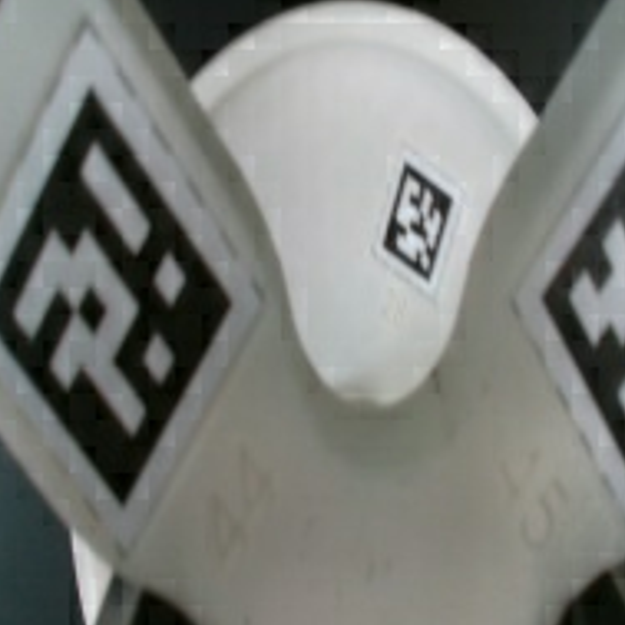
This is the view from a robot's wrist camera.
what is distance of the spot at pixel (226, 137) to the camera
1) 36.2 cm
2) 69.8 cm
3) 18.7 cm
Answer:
3)
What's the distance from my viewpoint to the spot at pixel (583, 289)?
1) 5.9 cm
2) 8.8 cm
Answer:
1)
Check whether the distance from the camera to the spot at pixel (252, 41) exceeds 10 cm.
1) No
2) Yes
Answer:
2)
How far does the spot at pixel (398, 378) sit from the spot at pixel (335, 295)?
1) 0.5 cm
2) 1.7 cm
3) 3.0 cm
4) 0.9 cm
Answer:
3)
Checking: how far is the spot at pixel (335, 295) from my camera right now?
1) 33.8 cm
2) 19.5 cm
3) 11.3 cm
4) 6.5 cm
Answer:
2)
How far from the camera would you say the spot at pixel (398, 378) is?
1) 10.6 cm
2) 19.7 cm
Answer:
2)
